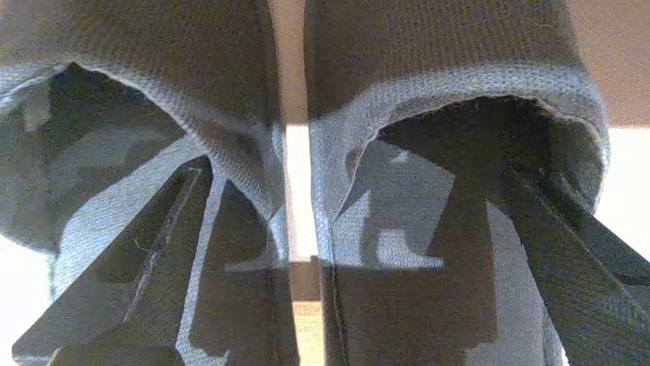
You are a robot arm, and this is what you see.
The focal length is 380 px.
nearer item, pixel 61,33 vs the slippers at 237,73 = pixel 61,33
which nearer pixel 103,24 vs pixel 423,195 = pixel 103,24
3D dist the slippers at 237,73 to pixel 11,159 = 8 cm
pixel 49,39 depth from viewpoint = 9 cm
